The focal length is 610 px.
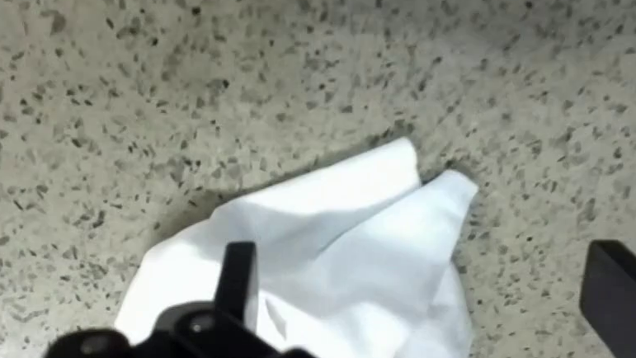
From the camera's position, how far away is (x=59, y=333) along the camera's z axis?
214mm

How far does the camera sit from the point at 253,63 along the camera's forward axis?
216mm

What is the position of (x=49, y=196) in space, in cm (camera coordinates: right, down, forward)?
(-9.3, 0.6, 20.8)

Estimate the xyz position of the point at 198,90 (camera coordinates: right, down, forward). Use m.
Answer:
(-0.042, -0.031, 0.214)

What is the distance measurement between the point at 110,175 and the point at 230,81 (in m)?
0.053

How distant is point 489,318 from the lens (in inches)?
9.71

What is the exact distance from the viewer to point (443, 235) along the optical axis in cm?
23.0

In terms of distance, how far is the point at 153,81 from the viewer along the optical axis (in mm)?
211

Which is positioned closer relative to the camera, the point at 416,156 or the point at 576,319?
the point at 416,156

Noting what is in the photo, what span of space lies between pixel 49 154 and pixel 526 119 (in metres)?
0.177

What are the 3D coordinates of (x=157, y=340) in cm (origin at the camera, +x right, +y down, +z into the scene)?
(-3.2, 3.2, 11.8)

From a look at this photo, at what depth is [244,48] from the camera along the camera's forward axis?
0.215 m

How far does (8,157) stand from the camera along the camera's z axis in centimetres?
20.4

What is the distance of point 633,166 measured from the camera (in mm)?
250

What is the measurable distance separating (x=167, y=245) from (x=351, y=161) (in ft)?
0.239

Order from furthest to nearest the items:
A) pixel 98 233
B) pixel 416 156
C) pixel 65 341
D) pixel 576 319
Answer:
1. pixel 576 319
2. pixel 416 156
3. pixel 98 233
4. pixel 65 341

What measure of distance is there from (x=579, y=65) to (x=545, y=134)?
29mm

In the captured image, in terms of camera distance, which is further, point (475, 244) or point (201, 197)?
point (475, 244)

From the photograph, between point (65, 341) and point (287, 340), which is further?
point (287, 340)

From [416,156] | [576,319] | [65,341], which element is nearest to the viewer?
[65,341]

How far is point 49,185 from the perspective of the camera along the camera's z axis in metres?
0.208

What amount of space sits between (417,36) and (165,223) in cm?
11.5

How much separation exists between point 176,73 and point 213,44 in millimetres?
17
